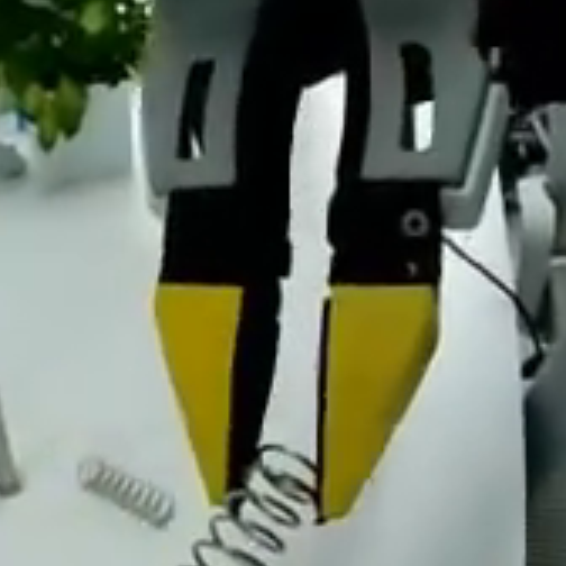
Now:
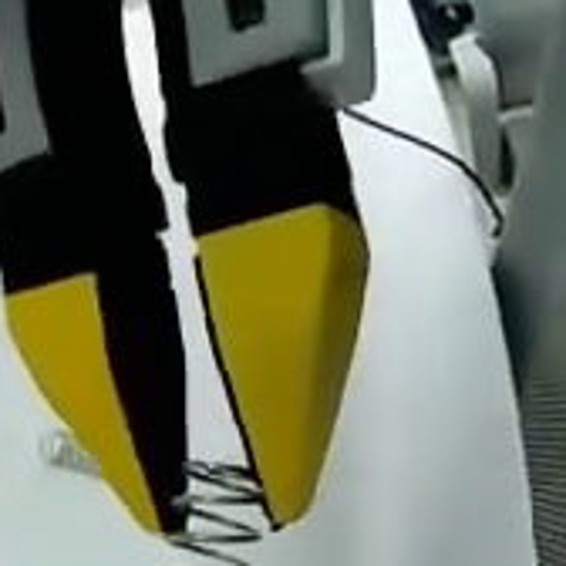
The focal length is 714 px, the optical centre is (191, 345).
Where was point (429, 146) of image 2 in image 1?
[487, 273]
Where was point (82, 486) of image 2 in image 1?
[105, 510]
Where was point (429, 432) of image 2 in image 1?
[443, 539]
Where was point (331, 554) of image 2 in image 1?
out of view
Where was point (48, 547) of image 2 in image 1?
[71, 565]
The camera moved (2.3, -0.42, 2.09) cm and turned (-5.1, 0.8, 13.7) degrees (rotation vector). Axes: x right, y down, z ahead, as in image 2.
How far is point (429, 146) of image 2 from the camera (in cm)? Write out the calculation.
Match in image 1: (487, 273)
Lens distortion: too large to triangulate
Depth ≈ 48.5 cm
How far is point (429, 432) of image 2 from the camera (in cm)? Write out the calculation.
Match in image 1: (443, 539)
Lens distortion: too large to triangulate
Depth ≈ 26.9 cm
